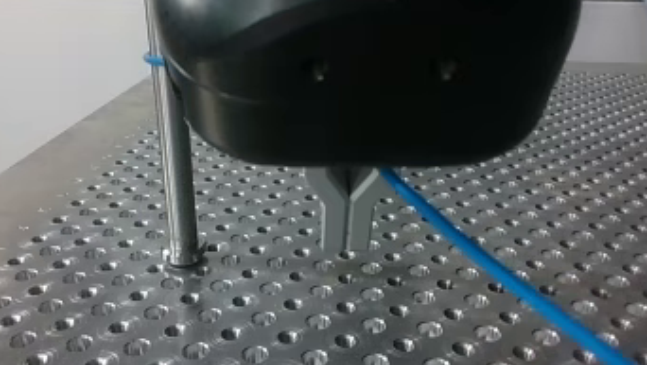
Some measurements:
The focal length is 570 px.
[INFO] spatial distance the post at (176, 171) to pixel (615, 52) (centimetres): 111
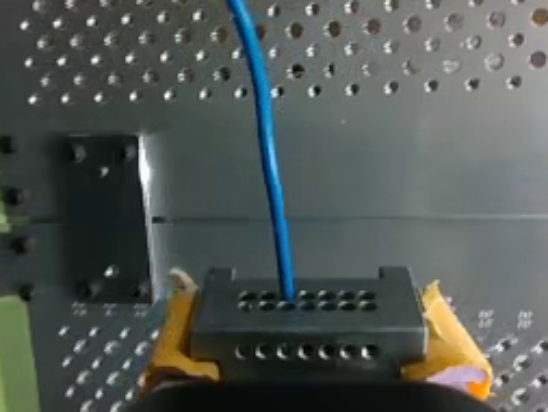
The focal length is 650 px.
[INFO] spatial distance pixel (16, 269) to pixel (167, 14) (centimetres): 18
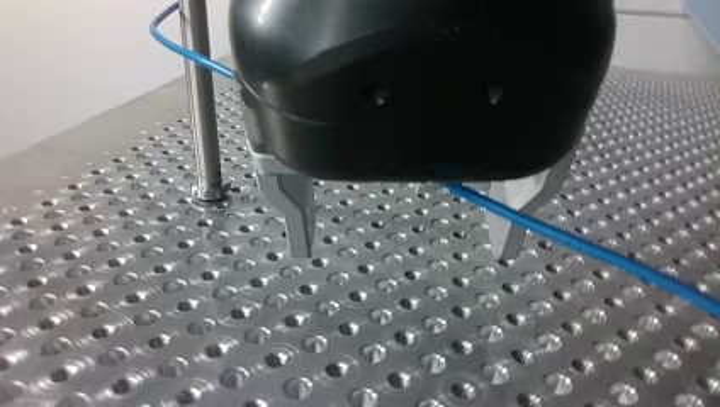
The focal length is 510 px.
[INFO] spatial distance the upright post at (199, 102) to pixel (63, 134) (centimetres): 15
